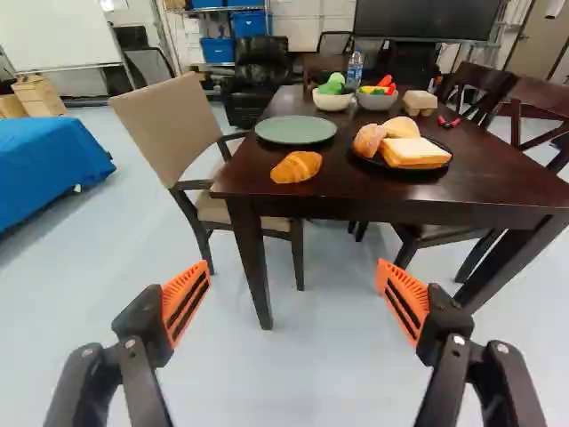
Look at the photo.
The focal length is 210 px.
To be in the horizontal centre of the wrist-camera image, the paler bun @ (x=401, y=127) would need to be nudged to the left.
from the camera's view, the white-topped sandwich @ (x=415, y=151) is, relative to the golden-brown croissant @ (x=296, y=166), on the right.
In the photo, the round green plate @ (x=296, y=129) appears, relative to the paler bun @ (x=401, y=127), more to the left.
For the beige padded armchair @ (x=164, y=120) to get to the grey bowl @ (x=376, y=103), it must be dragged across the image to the right.
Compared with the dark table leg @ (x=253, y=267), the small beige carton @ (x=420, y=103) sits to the right in the photo.
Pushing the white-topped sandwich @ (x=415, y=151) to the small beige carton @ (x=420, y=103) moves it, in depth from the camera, farther
